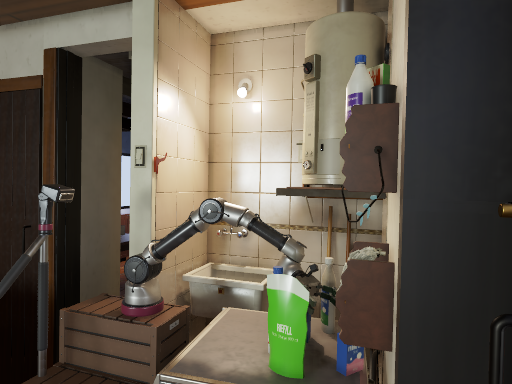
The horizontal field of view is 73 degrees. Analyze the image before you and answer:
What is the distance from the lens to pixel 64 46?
83.06 inches

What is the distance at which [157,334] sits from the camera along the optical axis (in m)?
1.350

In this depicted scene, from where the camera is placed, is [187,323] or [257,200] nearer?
[187,323]

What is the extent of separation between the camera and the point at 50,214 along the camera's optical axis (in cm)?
138.5

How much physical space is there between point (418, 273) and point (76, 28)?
2.346 m

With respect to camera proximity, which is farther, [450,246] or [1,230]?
[1,230]

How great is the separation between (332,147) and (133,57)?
1.133 metres

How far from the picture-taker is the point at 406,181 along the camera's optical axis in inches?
18.82

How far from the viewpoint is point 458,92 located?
0.456 metres

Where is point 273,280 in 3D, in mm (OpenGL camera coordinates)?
(54, -276, -1069)

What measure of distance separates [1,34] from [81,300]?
190.5 centimetres

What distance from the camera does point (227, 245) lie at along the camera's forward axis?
2.331 meters

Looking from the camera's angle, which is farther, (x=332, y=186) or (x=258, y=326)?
(x=332, y=186)

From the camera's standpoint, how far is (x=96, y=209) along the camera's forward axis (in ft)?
8.647

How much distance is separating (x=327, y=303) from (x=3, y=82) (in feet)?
8.027

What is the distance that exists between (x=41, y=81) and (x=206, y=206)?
5.168 feet

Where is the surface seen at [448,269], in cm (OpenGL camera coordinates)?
(25.9, -10.4, -46.3)

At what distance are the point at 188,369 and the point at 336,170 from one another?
1.079 m

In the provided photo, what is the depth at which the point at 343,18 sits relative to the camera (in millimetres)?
1657

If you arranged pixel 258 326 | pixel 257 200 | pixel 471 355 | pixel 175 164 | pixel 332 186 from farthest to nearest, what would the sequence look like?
pixel 257 200 > pixel 332 186 > pixel 175 164 > pixel 258 326 > pixel 471 355

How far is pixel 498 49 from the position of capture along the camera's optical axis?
441 millimetres

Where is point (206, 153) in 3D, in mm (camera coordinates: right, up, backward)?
(-337, 262, -2337)

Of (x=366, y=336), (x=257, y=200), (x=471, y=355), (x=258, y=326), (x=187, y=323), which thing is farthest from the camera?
(x=257, y=200)
